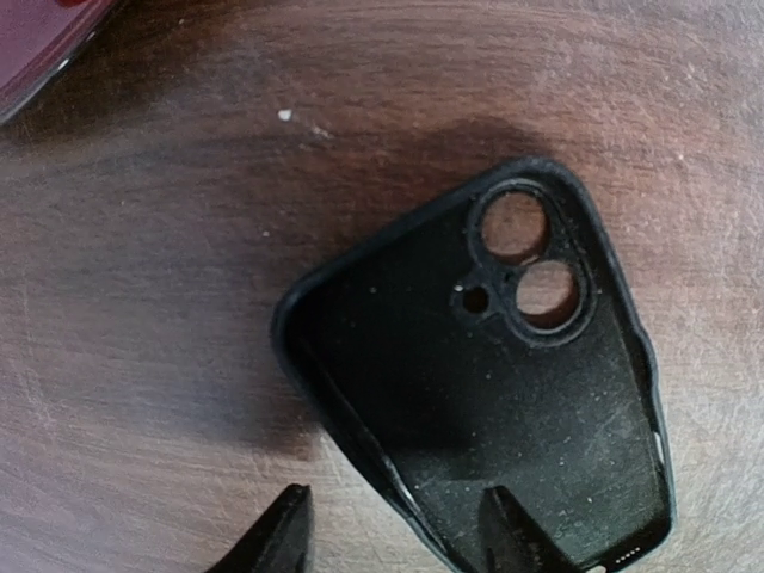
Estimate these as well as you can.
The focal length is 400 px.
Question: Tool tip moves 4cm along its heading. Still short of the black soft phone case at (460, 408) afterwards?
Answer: no

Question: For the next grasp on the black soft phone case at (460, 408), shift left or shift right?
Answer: right

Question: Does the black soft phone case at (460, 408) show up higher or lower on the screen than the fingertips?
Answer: higher

